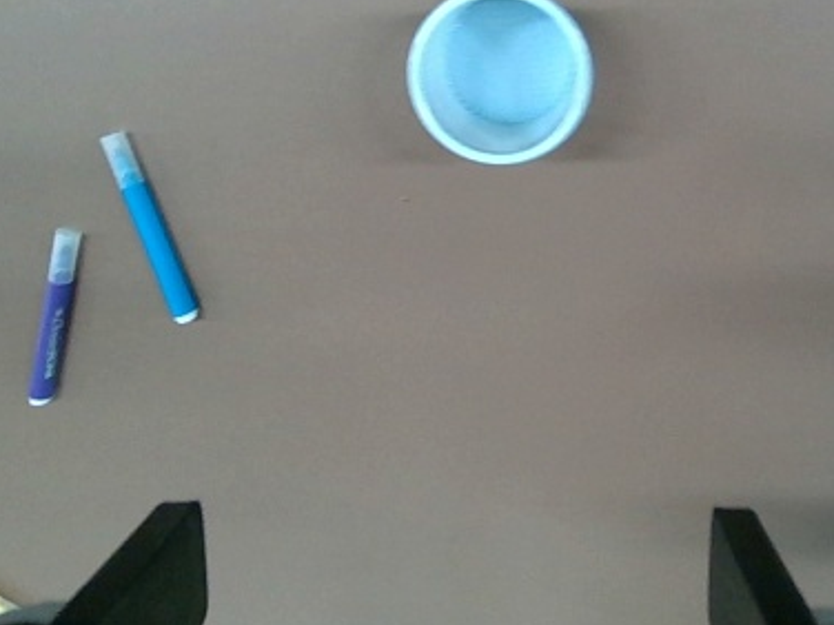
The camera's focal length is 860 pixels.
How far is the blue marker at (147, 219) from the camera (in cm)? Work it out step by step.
Actual size ≈ 13.1 cm
Edges: (112, 133), (189, 320)
Apparent size = √((189 − 112)² + (320 − 133)²) = 202 px
Depth = focal length × actual size ÷ apparent size = 860 × 13.1 ÷ 202 = 55.8 cm
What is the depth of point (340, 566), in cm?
62.5
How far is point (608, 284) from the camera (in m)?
0.556
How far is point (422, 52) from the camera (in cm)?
43.2
